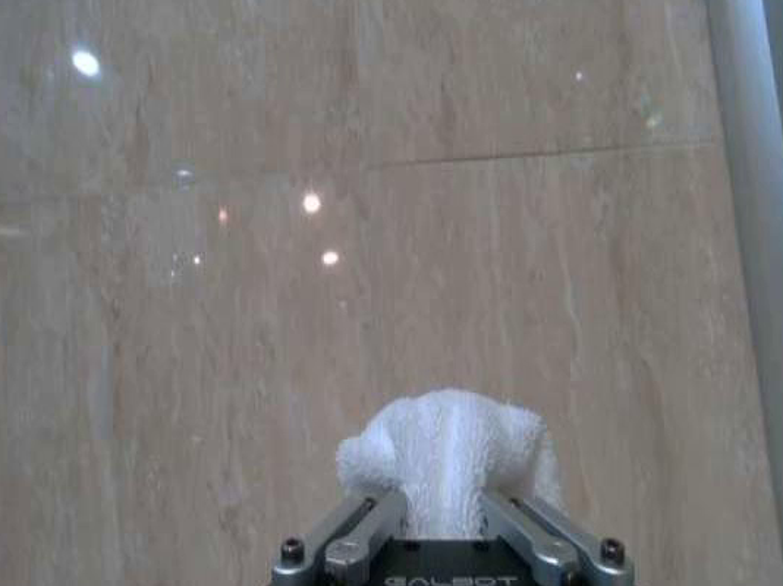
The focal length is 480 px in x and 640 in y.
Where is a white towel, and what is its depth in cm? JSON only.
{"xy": [440, 446], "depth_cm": 18.1}
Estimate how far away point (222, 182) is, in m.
0.300
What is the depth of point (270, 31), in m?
0.313
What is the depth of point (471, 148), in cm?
31.3
